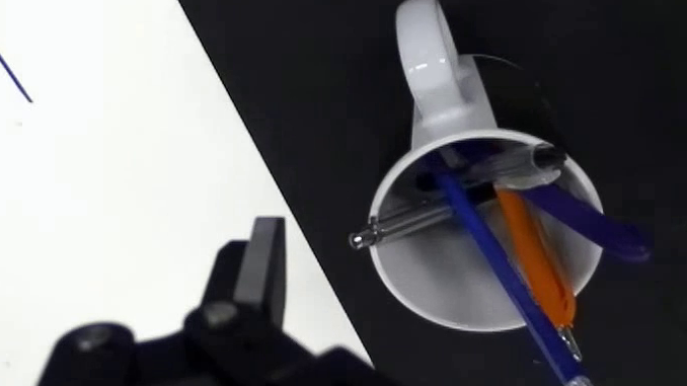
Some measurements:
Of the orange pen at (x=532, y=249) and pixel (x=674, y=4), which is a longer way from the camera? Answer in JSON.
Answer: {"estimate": "pixel (x=674, y=4)"}
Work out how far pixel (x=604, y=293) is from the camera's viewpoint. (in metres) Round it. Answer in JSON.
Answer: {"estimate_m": 0.39}
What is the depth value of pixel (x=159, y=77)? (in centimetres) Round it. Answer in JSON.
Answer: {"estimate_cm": 35}
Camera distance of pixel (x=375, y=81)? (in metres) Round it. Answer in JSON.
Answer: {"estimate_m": 0.34}
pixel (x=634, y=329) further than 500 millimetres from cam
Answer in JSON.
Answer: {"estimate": false}
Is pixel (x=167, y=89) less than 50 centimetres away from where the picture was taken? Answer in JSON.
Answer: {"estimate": true}
